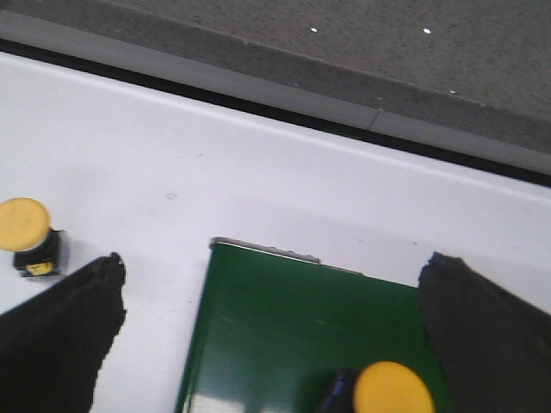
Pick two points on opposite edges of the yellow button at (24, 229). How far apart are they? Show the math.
Physical span: about 3.5 cm
Edge pixels: (24, 198), (24, 249)
Span in pixels = 249 - 198 = 51 px
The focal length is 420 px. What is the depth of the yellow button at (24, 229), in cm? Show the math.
Depth = focal length * physical span / span in pixels = 420 * 3.5 / 51 = 28.8 cm
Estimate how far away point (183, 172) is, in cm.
39.6
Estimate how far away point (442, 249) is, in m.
0.405
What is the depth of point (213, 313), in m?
0.274
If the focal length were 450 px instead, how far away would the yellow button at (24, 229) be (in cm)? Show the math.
Depth = focal length * physical span / span in pixels = 450 * 3.5 / 51 = 30.9 cm
